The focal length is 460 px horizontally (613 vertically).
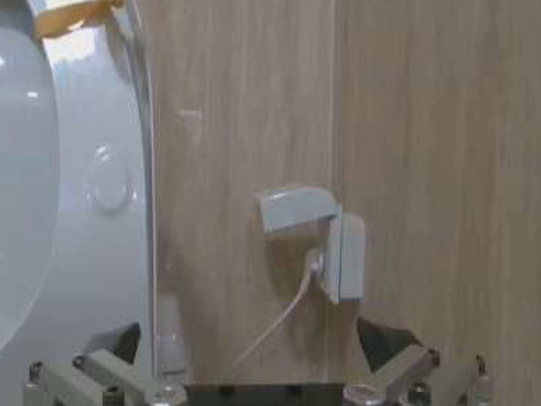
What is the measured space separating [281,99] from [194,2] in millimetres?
192

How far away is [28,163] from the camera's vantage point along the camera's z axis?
45.8cm

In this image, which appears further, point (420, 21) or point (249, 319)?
point (249, 319)

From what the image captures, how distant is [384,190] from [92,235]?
1.323ft

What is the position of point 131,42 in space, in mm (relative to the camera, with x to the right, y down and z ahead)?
(-138, -120, 439)

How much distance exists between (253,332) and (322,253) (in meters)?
0.154

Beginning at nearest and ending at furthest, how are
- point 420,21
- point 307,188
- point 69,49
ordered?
point 69,49
point 420,21
point 307,188

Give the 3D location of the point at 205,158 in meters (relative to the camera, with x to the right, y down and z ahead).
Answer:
(-0.108, -0.057, 0.750)

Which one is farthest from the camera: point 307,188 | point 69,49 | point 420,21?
point 307,188

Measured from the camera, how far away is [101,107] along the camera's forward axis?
419 millimetres

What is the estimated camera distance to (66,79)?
1.381ft

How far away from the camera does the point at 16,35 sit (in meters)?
0.468

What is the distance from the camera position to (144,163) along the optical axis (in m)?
0.412

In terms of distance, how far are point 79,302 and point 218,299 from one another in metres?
0.377

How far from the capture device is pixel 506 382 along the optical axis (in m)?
0.402

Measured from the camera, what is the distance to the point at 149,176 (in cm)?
41.1

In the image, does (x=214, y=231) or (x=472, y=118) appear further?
(x=214, y=231)

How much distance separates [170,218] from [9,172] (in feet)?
1.009

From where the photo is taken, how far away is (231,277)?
29.53 inches

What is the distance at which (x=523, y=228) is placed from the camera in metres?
0.388

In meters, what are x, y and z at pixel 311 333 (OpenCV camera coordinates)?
(0.067, 0.162, 0.765)

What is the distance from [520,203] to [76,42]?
41.7cm

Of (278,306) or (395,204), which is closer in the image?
(395,204)
